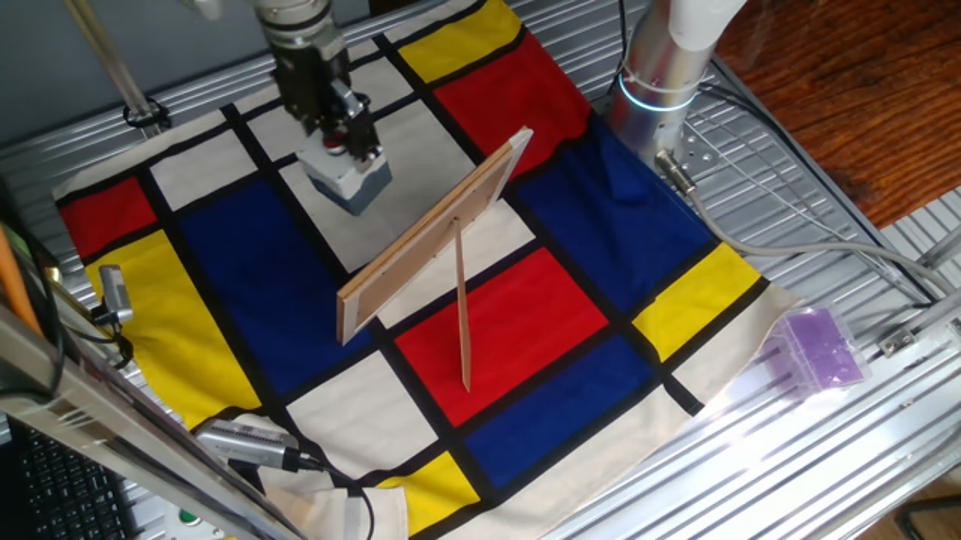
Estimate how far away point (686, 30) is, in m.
0.93
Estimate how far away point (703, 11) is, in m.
0.90
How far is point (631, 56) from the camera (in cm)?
104.0
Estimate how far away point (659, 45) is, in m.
0.98
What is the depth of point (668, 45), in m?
0.97
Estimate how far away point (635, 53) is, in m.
1.02
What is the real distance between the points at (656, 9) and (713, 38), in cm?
9.3
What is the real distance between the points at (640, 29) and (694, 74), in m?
0.10
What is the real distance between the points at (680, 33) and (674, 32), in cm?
0.8
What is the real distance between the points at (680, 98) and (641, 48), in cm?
10.6
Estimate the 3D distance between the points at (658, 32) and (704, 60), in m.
0.09
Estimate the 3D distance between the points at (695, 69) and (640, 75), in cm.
8.0
